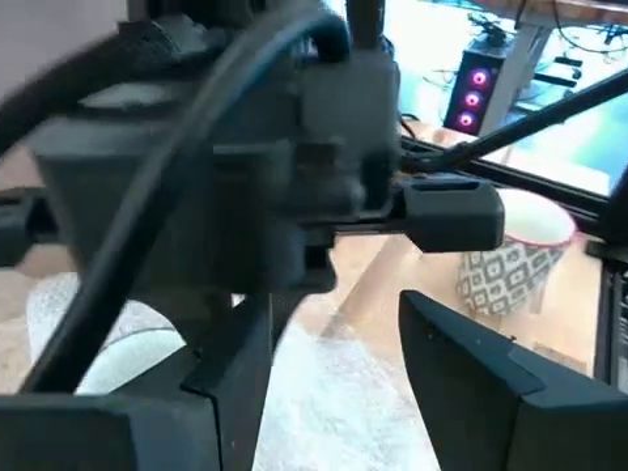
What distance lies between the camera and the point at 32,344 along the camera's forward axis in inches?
14.14

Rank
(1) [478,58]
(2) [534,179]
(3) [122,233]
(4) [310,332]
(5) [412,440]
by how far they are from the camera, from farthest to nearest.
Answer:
(1) [478,58] → (2) [534,179] → (4) [310,332] → (5) [412,440] → (3) [122,233]

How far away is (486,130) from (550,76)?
100.2cm

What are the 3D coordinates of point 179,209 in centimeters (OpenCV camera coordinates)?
(-2.6, -0.5, 8.2)

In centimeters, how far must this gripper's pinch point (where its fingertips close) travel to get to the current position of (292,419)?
26.0

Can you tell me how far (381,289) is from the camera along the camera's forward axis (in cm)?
44.8

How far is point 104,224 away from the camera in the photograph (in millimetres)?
78

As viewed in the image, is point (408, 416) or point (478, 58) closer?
point (408, 416)

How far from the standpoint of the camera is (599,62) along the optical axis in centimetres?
277.5

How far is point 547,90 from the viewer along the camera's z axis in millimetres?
2738

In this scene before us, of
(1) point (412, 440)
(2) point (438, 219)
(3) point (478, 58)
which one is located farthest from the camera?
(3) point (478, 58)

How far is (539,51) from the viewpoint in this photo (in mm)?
1999

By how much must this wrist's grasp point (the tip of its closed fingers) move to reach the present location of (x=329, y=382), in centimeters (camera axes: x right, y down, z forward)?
(0.6, 10.6, 25.3)

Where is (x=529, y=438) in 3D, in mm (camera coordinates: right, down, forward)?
(29, 27, 57)

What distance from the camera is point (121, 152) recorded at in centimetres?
7.5

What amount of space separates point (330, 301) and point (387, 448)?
15.0cm

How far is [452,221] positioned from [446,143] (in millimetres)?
582

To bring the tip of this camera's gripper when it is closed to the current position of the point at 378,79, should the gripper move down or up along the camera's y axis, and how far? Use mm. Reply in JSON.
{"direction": "up", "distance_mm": 51}

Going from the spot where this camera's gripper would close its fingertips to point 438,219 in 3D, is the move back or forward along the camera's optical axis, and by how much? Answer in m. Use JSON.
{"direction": "forward", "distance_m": 0.028}

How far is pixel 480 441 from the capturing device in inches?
2.73

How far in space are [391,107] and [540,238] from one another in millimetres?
330

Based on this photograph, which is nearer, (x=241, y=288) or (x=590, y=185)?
(x=241, y=288)

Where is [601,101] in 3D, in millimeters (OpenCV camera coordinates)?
(306, -143, 459)

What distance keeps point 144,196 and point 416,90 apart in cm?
294.5

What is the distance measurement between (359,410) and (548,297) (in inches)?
9.95

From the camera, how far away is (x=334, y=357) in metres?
0.381

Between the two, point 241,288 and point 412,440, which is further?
point 412,440
